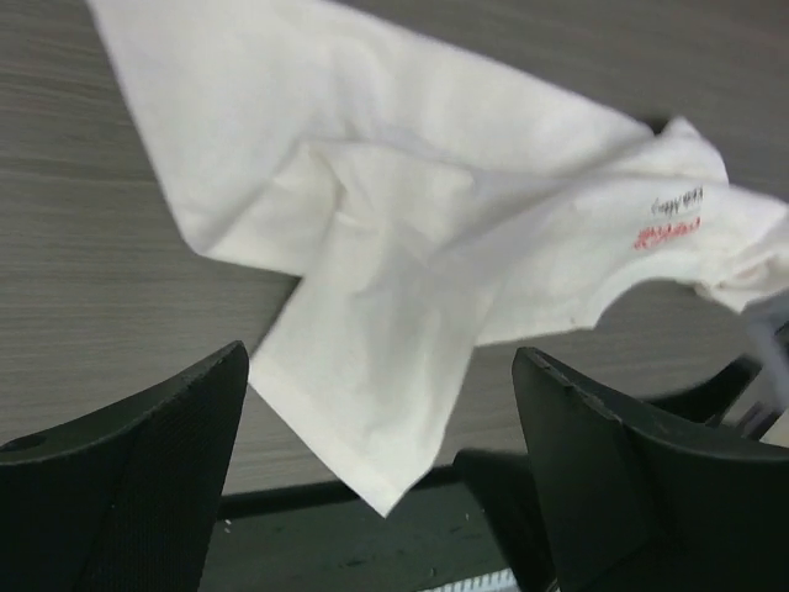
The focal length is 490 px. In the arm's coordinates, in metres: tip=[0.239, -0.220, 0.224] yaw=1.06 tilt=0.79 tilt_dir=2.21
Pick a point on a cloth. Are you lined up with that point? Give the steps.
Cloth: at (456, 202)
Spot straight below the gripper: (272, 277)
Error right in the image ≈ 0.145 m
Error up in the image ≈ 0.054 m
Image right, in the arm's axes = (cos(yaw), sin(yaw)) = (cos(1.06), sin(1.06)) = (0.489, 0.872)
Image up, in the arm's axes = (-sin(yaw), cos(yaw)) = (-0.872, 0.489)
Move = error right · image right + error up · image up = 0.145 · (0.489, 0.872) + 0.054 · (-0.872, 0.489) = (0.024, 0.153) m
Goal = tip + move = (0.239, -0.220) + (0.024, 0.153) = (0.263, -0.067) m
Length of the move = √(0.024² + 0.153²) = 0.155 m
Lined up (within 0.02 m)? 0.155 ≥ 0.02, so no
